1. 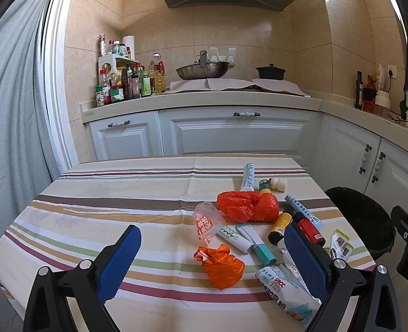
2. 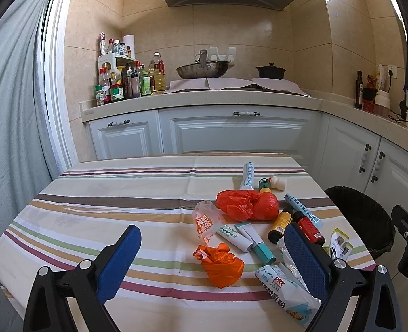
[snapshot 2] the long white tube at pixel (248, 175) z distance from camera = 0.341 m
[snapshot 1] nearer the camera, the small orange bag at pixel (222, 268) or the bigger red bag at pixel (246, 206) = the small orange bag
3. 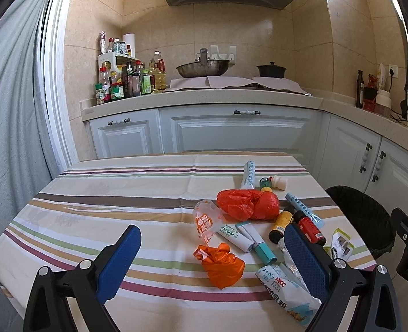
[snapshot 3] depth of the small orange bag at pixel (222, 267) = 0.158 m
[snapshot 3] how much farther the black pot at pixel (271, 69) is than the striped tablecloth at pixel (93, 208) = 0.582 m
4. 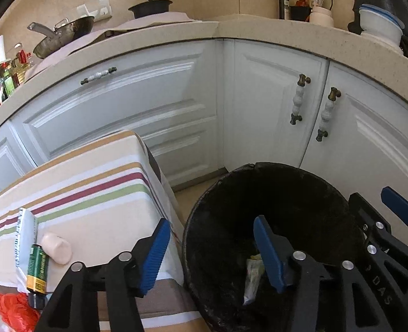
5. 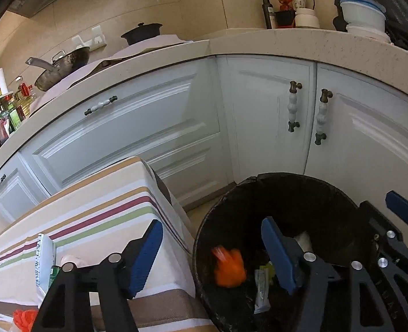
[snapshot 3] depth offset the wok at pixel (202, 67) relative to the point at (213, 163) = 0.367 m
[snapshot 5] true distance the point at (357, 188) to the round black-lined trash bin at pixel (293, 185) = 0.154 m
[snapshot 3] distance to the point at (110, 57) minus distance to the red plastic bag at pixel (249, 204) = 0.495 m
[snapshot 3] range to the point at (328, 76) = 0.740 m
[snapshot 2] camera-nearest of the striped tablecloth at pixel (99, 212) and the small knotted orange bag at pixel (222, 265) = the small knotted orange bag
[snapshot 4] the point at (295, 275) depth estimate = 0.059 m
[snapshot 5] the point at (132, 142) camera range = 0.592 m
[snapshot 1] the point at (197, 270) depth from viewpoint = 0.191 m
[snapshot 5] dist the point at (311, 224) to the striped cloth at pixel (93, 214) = 0.378 m
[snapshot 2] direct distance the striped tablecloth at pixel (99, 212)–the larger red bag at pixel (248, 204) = 0.279 m
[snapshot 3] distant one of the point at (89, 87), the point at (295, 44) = the point at (295, 44)
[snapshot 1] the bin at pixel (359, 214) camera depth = 0.391 m
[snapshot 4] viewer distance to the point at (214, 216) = 0.268 m
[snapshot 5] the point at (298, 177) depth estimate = 0.277 m
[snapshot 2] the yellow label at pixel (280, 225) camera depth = 0.222 m
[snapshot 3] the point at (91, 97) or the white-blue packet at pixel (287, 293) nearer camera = the white-blue packet at pixel (287, 293)
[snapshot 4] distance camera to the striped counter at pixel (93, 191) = 0.182 m
